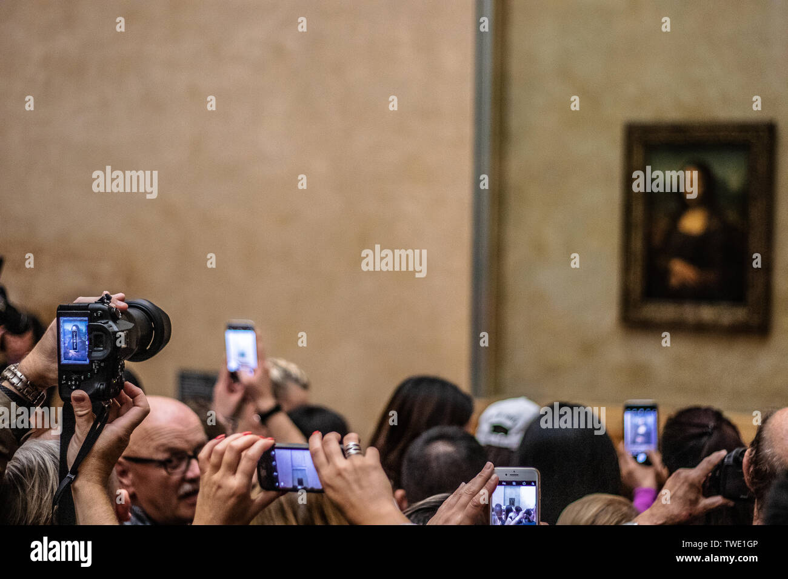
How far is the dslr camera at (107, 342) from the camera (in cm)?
398.0
